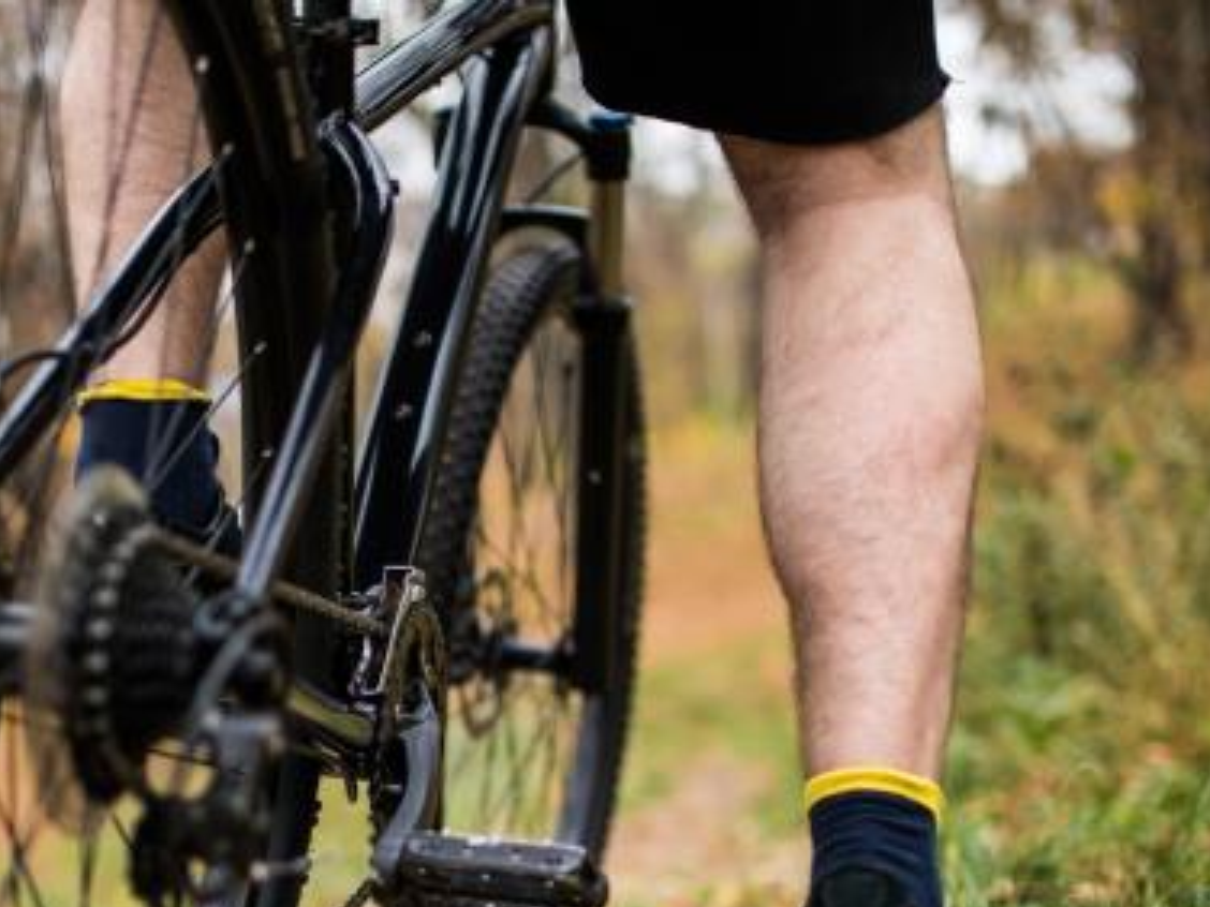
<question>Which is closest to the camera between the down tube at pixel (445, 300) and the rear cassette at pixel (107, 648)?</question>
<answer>the rear cassette</answer>
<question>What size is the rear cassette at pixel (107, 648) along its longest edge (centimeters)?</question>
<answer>17.8 centimeters</answer>
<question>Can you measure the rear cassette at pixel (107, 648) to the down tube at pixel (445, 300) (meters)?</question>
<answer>0.584 meters</answer>
